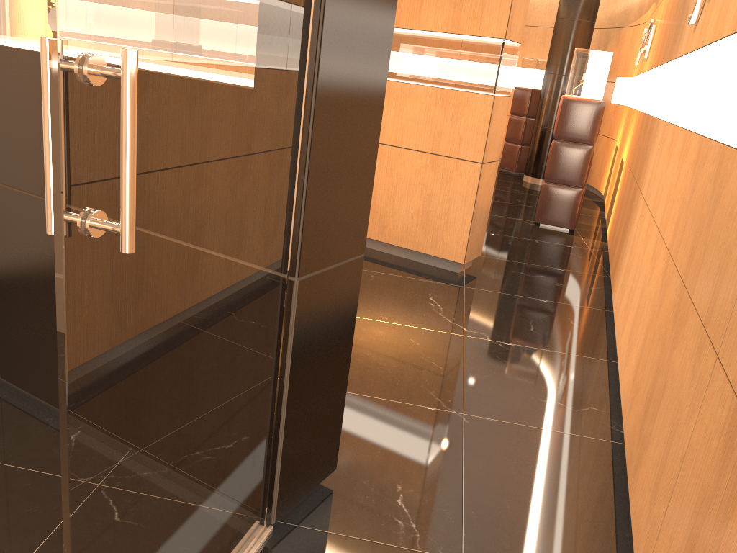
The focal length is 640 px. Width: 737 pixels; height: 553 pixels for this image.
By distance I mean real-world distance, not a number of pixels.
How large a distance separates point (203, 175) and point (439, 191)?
4.02 m

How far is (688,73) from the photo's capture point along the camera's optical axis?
359 cm

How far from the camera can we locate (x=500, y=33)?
15.4 ft

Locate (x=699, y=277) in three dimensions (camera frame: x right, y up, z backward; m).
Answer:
(1.11, 0.00, -2.15)

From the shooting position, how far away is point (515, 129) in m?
11.5

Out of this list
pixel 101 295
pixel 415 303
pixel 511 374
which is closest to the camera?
pixel 101 295

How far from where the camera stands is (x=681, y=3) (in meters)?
4.76

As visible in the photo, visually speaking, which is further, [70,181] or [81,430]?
[81,430]

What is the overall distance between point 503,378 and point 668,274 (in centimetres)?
114

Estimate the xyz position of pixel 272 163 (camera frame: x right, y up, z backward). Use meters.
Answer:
(-0.24, 0.29, -1.62)

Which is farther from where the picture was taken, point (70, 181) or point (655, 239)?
point (655, 239)

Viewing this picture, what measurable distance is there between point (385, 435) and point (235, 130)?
1.81m

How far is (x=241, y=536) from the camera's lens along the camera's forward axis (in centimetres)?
198

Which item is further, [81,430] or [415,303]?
[415,303]

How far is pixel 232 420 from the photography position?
1733mm

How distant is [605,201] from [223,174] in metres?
8.33

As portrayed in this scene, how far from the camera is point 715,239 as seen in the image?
204 centimetres

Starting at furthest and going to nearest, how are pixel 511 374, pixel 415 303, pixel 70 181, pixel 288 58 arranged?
1. pixel 415 303
2. pixel 511 374
3. pixel 288 58
4. pixel 70 181

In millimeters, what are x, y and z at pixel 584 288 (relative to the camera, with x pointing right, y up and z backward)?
(1820, -100, -5388)

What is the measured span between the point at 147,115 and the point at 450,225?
13.9ft

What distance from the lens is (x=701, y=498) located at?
62.0 inches

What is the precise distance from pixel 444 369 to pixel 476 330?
0.70 m

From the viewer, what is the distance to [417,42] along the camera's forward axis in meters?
5.03
